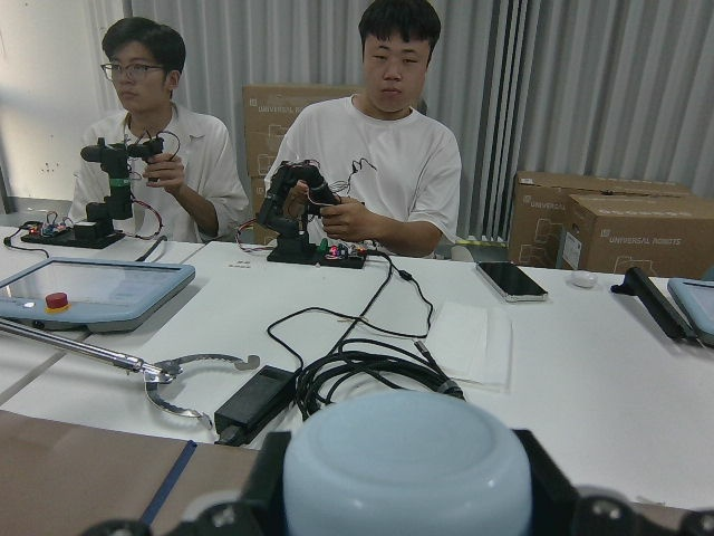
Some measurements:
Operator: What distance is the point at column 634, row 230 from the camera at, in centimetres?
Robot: Roughly 237.5 centimetres.
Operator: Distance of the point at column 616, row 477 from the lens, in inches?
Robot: I'd say 21.2 inches.
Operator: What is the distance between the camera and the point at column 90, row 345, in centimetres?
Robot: Depth: 68.3 centimetres.
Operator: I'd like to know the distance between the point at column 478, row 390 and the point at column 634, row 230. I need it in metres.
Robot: Around 2.056 metres, point to point.
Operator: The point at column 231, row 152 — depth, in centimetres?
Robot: Somewhere near 156.3 centimetres.
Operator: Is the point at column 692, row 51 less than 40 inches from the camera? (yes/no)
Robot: no
